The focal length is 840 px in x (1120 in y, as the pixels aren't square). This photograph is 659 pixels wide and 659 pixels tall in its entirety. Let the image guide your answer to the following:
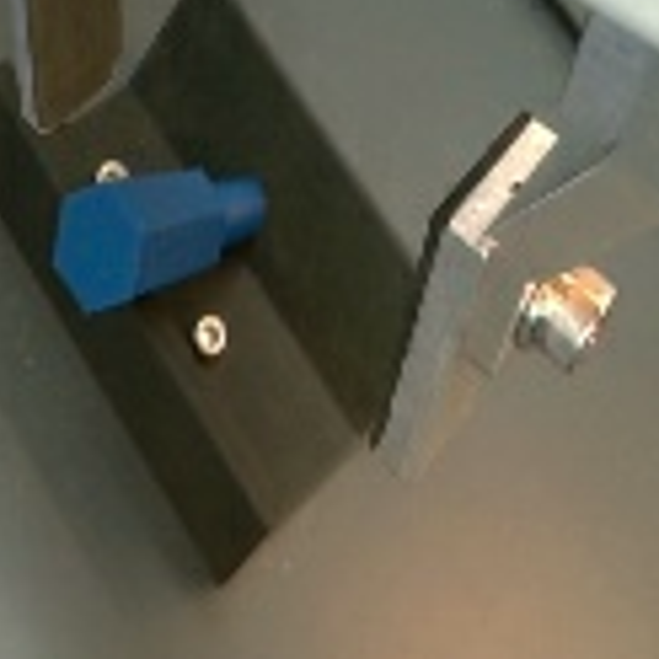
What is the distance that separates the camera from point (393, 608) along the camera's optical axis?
0.264 meters

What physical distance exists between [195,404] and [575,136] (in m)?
0.123

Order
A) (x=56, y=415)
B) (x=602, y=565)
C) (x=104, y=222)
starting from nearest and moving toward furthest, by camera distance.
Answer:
(x=104, y=222)
(x=56, y=415)
(x=602, y=565)

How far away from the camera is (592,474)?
0.308 m

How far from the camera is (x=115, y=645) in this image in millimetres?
228

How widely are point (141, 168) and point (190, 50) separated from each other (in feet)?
0.108

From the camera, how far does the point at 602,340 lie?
33.0cm

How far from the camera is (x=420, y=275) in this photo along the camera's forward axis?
0.397ft

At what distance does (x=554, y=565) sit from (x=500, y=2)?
0.587 ft

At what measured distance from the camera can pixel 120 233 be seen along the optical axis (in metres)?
0.178

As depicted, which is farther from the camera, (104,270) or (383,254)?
(383,254)

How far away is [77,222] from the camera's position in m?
0.180

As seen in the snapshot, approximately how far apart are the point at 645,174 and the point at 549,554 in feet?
0.673

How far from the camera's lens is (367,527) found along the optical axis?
270 millimetres

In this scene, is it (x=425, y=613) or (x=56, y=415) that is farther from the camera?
(x=425, y=613)

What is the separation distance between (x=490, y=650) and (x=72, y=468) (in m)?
0.137

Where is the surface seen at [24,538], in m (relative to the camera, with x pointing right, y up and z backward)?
(-0.087, -0.045, -0.228)

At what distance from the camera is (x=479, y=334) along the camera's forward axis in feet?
0.385

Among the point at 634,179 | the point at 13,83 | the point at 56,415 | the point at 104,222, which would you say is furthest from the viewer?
the point at 56,415

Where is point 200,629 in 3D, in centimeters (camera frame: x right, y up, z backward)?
(-3.7, -6.6, -23.9)

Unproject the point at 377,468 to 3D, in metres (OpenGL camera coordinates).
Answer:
(0.015, -0.034, -0.278)

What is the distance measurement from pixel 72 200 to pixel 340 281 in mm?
107
